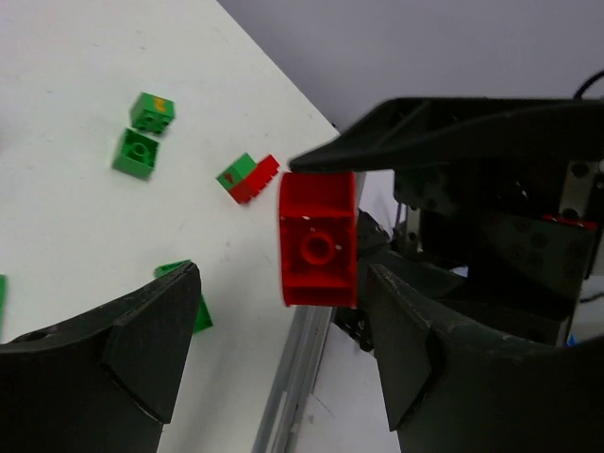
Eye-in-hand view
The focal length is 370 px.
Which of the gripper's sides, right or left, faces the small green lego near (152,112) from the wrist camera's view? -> Left
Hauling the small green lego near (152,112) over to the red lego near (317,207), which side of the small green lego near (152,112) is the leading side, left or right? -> Right
